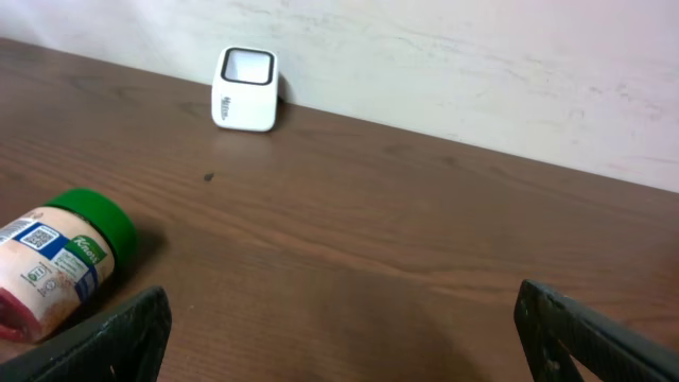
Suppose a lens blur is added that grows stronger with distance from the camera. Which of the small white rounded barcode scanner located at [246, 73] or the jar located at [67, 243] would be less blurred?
The jar.
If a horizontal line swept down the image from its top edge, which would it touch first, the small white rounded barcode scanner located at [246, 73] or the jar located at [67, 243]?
The small white rounded barcode scanner.
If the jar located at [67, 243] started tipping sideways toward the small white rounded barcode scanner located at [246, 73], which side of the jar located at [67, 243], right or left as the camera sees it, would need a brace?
Right.
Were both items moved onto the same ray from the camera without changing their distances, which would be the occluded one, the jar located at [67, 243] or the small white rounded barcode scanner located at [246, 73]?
The small white rounded barcode scanner.
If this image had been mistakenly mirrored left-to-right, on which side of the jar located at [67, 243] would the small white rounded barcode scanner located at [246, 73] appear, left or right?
Left.
